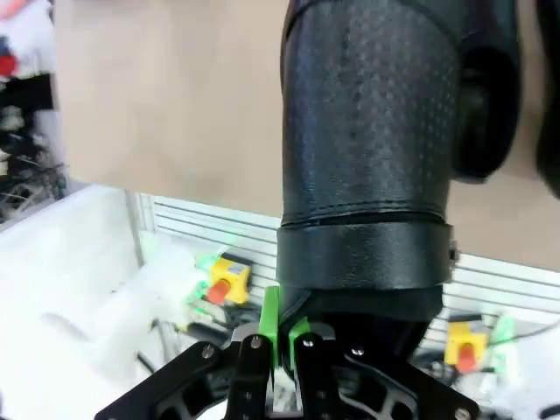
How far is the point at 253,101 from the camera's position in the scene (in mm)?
362

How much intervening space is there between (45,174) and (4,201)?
0.478 metres

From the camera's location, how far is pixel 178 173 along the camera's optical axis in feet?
1.478

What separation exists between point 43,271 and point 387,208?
170.8cm

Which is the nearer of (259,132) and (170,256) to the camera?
(259,132)

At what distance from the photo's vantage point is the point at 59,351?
0.433 m

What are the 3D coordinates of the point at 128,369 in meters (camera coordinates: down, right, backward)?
(0.286, -0.282, -0.495)

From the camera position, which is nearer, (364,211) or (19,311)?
(364,211)

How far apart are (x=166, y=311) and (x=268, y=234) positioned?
26.8cm

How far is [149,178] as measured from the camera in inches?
18.85

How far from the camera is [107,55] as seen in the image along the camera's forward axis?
1.352 ft

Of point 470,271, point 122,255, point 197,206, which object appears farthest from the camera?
point 122,255

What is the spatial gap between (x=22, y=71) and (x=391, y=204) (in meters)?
2.901

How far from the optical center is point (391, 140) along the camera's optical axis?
91 millimetres

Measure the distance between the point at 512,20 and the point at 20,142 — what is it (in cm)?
282.9

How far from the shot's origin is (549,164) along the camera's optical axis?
8.56 inches

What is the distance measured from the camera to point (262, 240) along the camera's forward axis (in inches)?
24.51

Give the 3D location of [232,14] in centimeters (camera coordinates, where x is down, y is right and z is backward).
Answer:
(-23.8, -5.7, -32.2)

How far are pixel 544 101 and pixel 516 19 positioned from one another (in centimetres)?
11.3

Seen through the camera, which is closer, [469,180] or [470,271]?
[469,180]

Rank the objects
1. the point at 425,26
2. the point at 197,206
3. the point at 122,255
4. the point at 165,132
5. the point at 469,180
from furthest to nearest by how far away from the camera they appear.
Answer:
the point at 122,255
the point at 197,206
the point at 165,132
the point at 469,180
the point at 425,26

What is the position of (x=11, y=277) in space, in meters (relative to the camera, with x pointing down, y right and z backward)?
(0.292, -1.259, -1.087)

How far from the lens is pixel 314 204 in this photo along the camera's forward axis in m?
0.105
